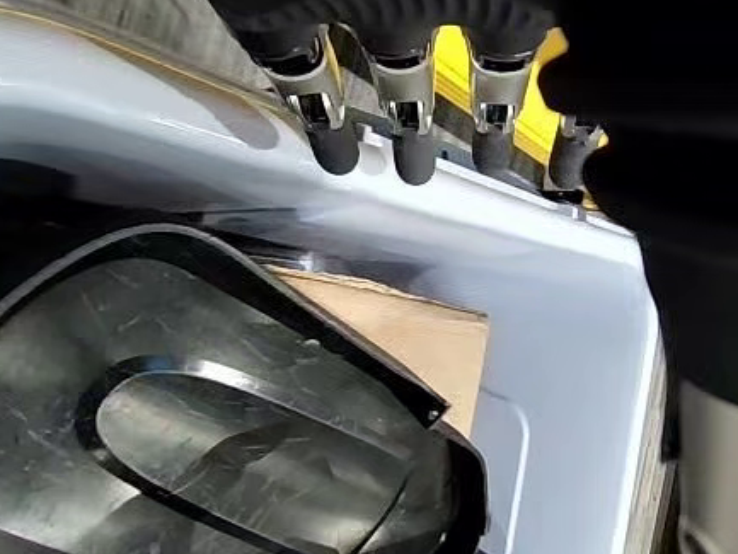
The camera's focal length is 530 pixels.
The camera is separated from the surface at (382,207) by 222 millimetres.
The estimated depth of the surface at (351,285) from the camera is 264 millimetres.
Between the surface at (300,116) and the surface at (643,409), the lens is nearest to the surface at (300,116).
The picture puts the surface at (263,490) at a depth of 251 millimetres.
